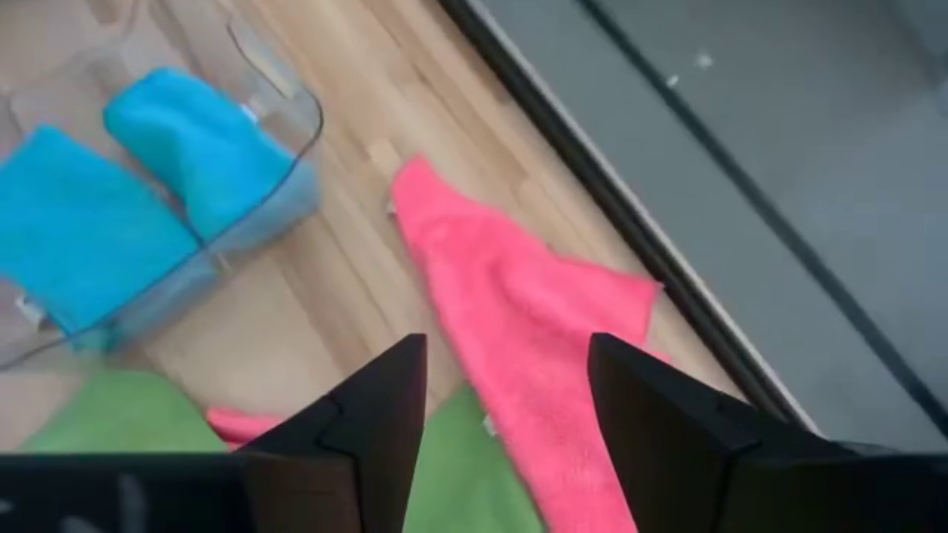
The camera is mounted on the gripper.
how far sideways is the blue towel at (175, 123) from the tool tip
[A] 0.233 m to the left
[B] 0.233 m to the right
A
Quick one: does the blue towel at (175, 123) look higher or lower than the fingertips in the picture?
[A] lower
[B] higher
B
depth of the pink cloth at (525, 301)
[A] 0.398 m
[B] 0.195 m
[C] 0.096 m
A
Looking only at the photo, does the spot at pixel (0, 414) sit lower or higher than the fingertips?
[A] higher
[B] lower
B
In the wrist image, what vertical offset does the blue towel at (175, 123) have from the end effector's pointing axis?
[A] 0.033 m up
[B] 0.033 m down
A
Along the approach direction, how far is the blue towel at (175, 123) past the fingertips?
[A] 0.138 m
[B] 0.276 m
B
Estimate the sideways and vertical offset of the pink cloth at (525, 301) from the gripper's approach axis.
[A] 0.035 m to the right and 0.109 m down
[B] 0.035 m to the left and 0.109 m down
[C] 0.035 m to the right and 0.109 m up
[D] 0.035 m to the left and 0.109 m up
A
